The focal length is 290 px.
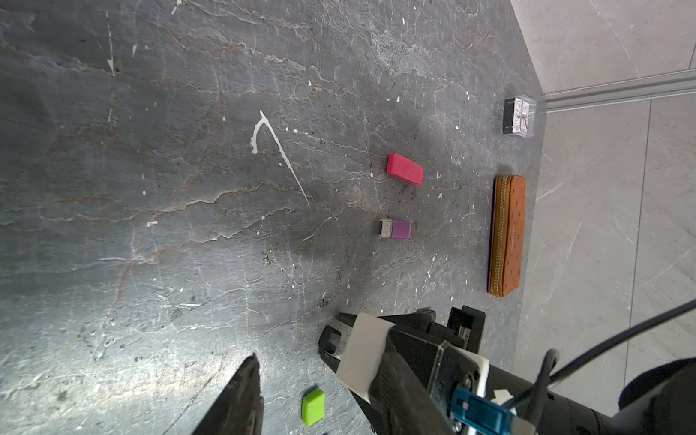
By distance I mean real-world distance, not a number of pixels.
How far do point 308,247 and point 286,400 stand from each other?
0.105 metres

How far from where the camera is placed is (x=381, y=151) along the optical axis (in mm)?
268

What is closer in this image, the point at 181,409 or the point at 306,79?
the point at 181,409

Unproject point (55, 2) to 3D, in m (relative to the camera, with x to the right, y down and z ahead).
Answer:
(-0.115, -0.079, 0.101)

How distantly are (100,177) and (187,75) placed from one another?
0.204 ft

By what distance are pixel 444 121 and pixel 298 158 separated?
0.228m

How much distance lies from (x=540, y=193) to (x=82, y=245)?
0.928m

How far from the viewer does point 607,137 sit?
73.9cm

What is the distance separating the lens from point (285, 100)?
0.608 feet

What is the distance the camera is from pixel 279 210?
0.189 metres

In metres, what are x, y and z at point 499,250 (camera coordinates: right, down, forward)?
(0.247, 0.051, 0.501)

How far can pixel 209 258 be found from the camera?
0.156m

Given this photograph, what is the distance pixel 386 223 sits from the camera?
10.63 inches

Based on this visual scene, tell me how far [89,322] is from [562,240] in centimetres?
90.3

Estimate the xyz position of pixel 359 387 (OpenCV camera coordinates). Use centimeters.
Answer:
(0.4, 6.4, 11.8)

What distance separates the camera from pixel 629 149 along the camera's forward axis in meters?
0.711

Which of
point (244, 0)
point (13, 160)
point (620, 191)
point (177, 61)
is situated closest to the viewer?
point (13, 160)

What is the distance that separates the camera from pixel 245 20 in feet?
0.525

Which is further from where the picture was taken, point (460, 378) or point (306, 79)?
point (306, 79)

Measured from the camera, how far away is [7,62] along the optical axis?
9.4 cm

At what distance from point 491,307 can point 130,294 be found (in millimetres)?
563

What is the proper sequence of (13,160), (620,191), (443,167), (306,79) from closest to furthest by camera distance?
(13,160) < (306,79) < (443,167) < (620,191)
